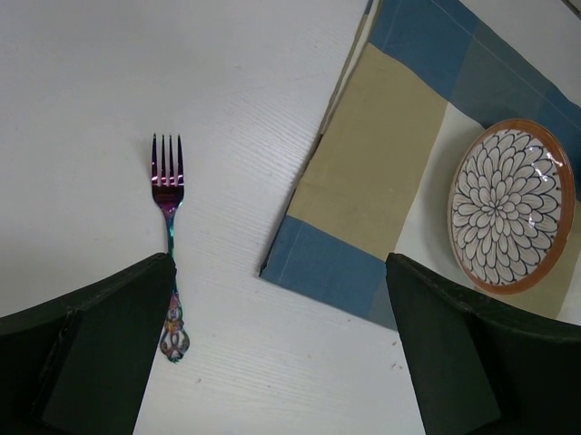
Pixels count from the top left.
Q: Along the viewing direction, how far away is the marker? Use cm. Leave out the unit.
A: no marker visible
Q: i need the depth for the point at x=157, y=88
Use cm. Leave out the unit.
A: 29.6
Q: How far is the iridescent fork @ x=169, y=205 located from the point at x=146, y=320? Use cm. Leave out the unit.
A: 19.7
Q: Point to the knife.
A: not visible
